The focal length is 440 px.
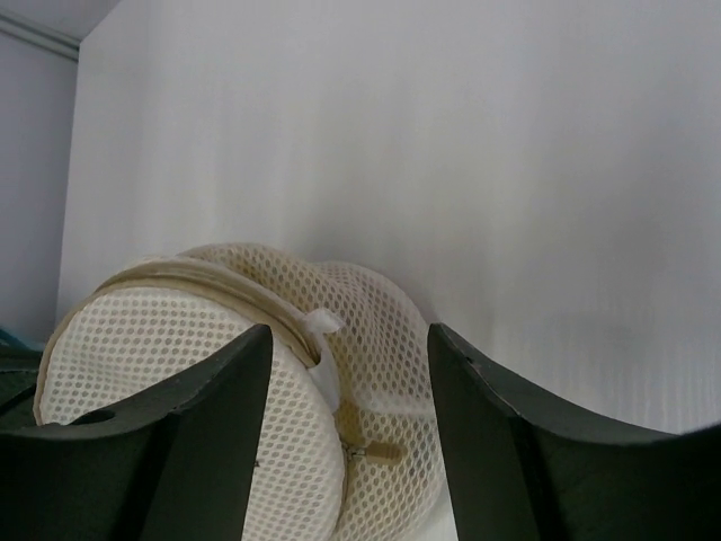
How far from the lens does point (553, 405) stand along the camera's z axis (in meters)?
0.083

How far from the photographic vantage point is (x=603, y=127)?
0.185m

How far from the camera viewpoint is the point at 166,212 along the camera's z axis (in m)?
0.445

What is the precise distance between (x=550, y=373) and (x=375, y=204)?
0.134 m

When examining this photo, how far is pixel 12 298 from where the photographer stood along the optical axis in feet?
2.270

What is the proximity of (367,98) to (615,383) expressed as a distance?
0.684ft

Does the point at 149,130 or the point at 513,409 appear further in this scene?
the point at 149,130

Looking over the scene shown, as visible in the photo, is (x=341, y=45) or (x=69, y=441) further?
(x=341, y=45)

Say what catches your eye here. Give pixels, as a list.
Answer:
- bag (170, 372)

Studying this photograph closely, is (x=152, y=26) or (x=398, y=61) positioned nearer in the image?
(x=398, y=61)

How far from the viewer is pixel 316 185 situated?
301 mm

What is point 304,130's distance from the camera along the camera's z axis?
31.3 cm

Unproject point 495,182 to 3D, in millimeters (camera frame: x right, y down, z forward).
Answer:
(66, -45, 216)

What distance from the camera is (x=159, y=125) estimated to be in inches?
18.68

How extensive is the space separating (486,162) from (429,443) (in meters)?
0.143

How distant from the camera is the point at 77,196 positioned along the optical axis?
0.641 metres

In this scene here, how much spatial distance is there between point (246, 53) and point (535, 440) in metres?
0.394

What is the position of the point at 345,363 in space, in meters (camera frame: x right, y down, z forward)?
(-0.007, 0.042, 0.208)
